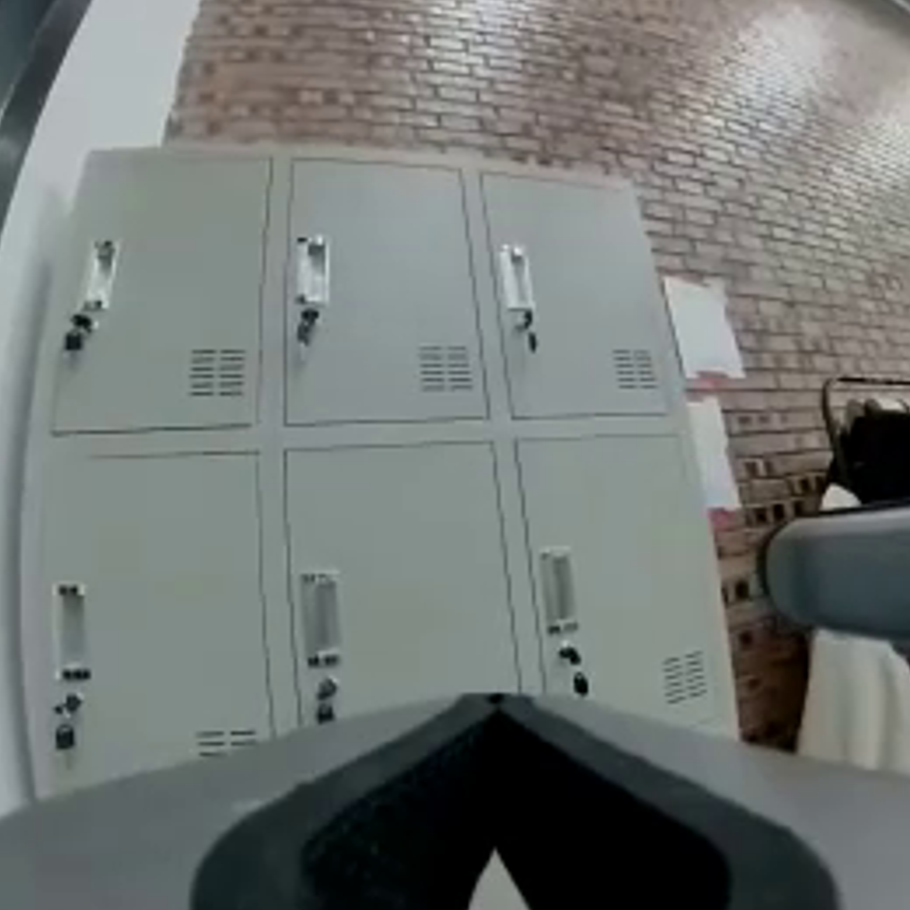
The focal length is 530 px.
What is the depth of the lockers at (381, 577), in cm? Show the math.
True size ~ 25.3 cm
Edge pixels: (293, 585), (506, 567)
Apparent size = sqrt((506 - 293)**2 + (585 - 567)**2) = 214 px
Distance from the camera = focal length * true size / apparent size = 530 * 25.3 / 214 = 62.7 cm
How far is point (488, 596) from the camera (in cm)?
62.6
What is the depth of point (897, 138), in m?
2.240
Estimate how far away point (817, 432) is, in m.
1.418
